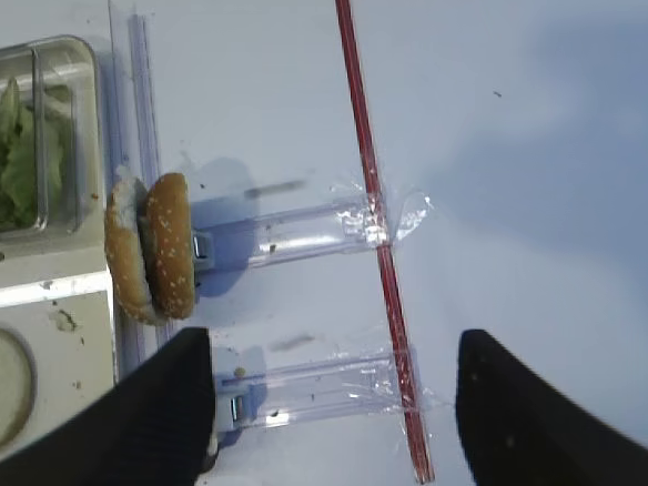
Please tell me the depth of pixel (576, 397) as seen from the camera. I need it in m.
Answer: approx. 0.351 metres
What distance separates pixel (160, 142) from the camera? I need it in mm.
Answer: approx. 422 millimetres
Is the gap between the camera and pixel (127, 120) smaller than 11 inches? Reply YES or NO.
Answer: NO
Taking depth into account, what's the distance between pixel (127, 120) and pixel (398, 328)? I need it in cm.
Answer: approx. 26.4 centimetres
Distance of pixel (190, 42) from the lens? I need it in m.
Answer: approx. 0.430 metres
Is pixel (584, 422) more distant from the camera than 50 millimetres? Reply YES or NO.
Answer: YES
